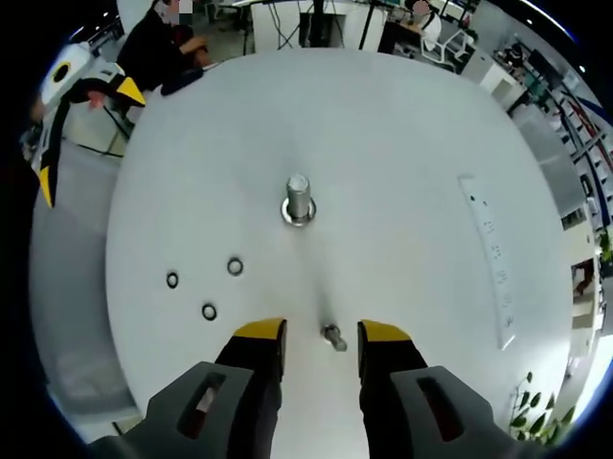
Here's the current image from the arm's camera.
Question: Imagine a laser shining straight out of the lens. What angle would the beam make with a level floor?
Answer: 72°

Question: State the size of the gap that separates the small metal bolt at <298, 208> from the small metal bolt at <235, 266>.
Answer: 6.2 centimetres

